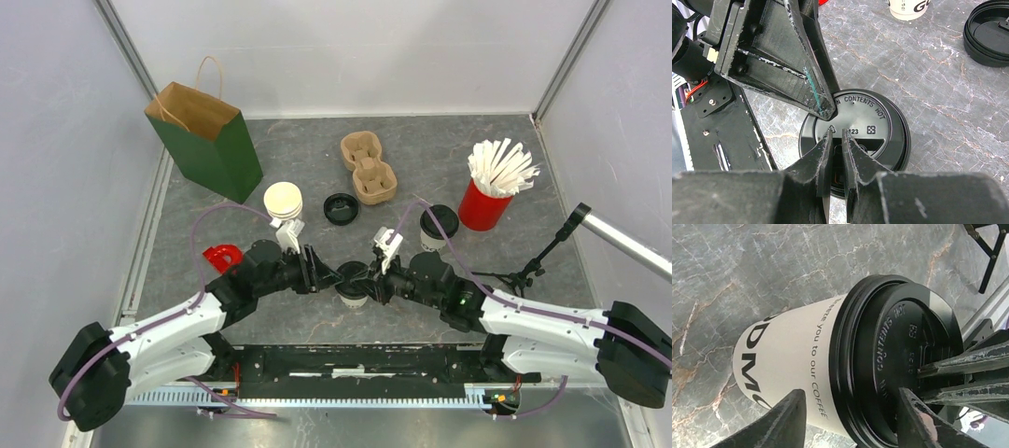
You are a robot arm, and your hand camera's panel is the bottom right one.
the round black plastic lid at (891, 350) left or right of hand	right
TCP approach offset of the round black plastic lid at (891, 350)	14 millimetres
